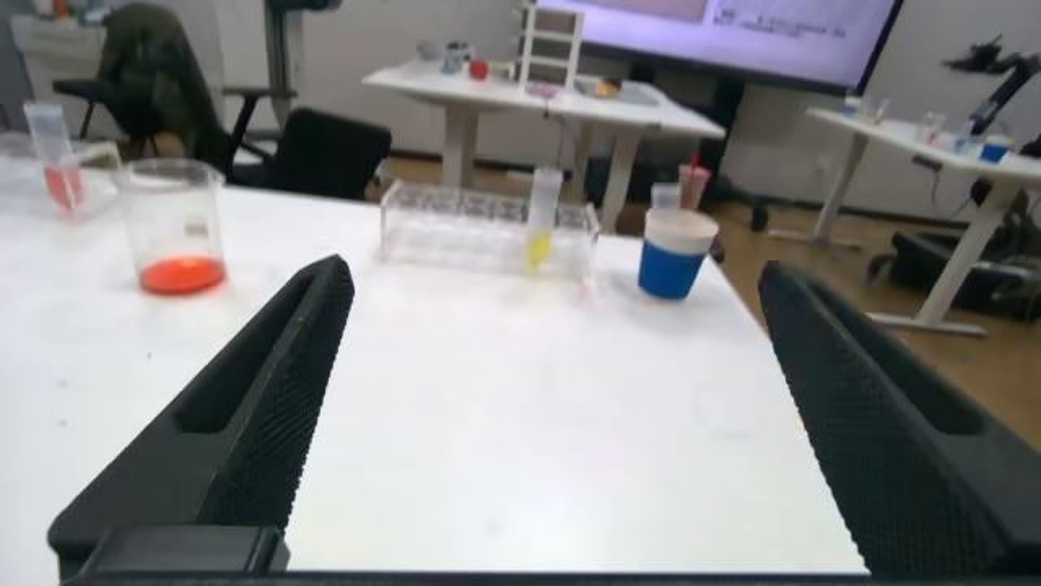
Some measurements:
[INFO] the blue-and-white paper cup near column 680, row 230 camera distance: 0.561 m.
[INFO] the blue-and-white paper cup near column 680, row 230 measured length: 0.103 m.
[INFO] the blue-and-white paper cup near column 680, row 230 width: 0.063 m.
